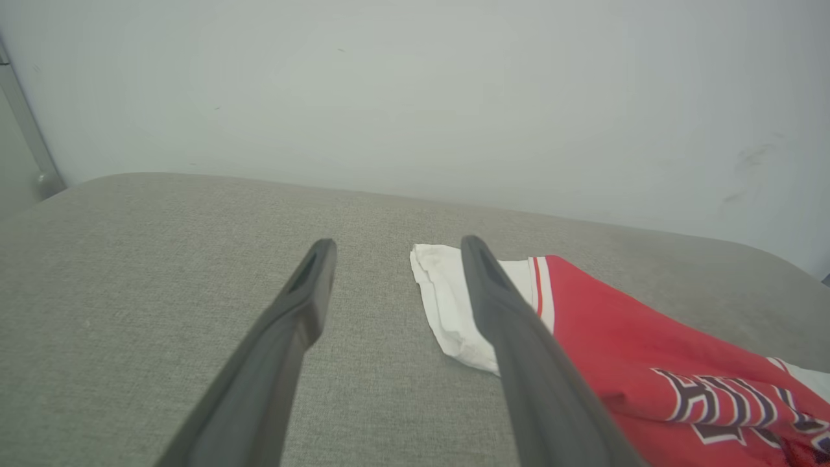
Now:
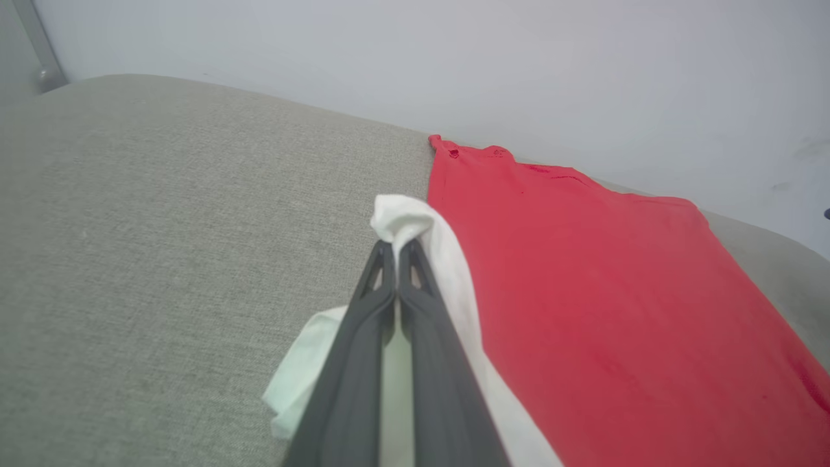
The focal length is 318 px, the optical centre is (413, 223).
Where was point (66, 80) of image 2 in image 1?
[64, 184]
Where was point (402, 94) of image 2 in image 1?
[370, 162]
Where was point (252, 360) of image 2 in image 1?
hidden
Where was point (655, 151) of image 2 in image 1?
[608, 182]
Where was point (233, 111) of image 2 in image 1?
[216, 199]
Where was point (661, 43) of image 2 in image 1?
[588, 92]
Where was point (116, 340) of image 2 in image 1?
[117, 412]
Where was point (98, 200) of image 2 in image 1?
[98, 292]
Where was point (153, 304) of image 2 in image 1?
[148, 378]
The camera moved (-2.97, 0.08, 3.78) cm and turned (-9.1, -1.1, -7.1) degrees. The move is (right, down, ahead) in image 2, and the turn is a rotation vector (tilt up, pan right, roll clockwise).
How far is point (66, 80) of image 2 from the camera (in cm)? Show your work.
In image 1: (64, 184)
Lens distortion: too large to triangulate
Depth: about 54.0 cm
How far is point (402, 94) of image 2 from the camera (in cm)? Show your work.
In image 1: (370, 162)
Lens distortion: small
With the camera's turn undone = (370, 162) rotated by (9.1, 1.1, 7.1) degrees = (386, 103)
Shift in x = 386 - 402 = -16 px
Pixels from centre = 386 - 413 = -27 px
Depth = (focal length * move right - pixels from centre * move ahead) / shift = (318 * (-2.97) - (-27) * 3.78) / (-16) = (-944.46 - (-102.06)) / (-16) = -842.4 / (-16) = 52.6 cm
